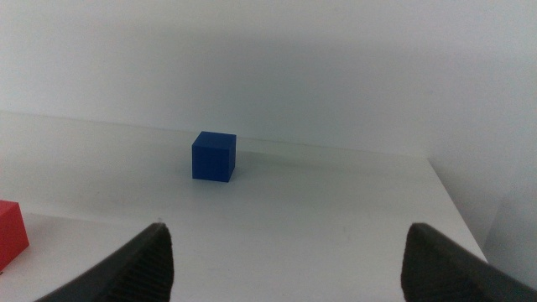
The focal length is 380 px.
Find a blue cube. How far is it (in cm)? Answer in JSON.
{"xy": [214, 157], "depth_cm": 50.0}
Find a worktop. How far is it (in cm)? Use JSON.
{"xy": [336, 219], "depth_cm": 45.7}
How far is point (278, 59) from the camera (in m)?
0.60
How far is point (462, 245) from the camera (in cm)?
42.9
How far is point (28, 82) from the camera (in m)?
0.67
